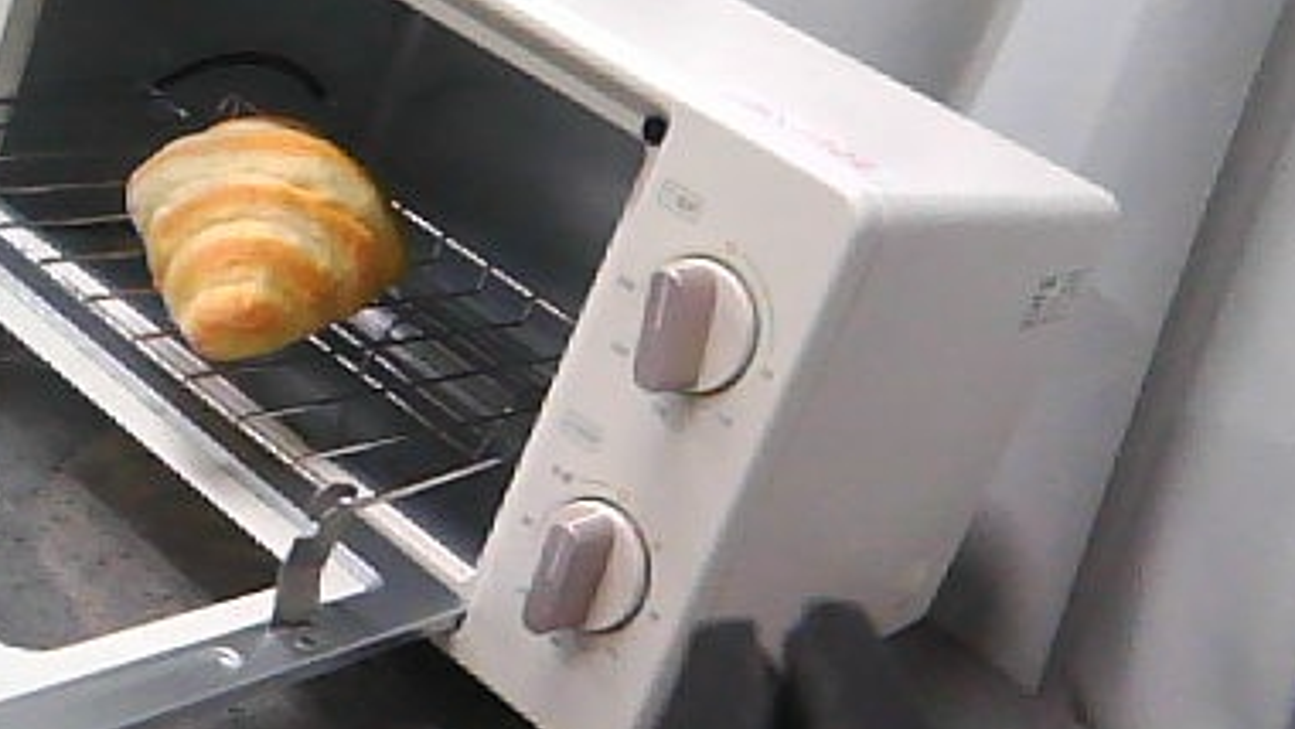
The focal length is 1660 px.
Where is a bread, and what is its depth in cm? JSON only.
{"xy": [270, 236], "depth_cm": 48.6}
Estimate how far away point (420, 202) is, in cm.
72.2
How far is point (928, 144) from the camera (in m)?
0.52
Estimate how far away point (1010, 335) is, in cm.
54.1
